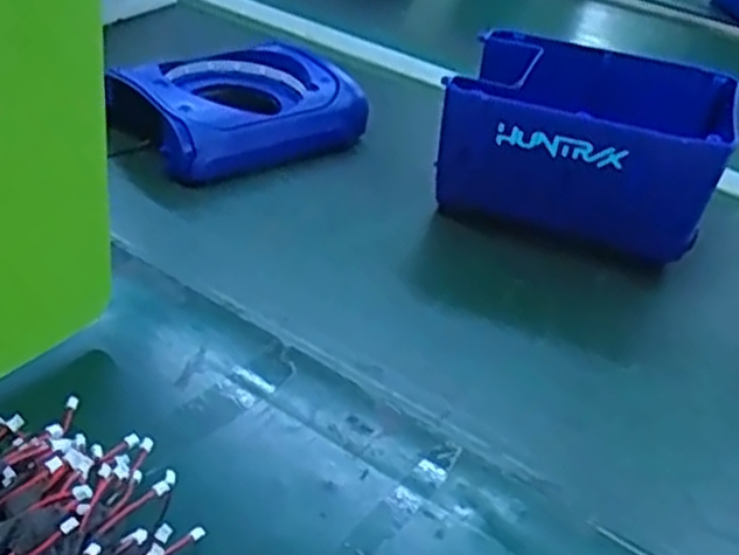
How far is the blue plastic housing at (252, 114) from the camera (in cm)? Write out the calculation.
Opposite edges: (111, 125), (359, 86)
Actual span ~ 24.4 cm
Apparent span = sqrt((359 - 111)**2 + (125 - 86)**2) = 251 px
Focal length ~ 850 px
Distance = focal length * actual span / apparent span = 850 * 24.4 / 251 = 82.6 cm
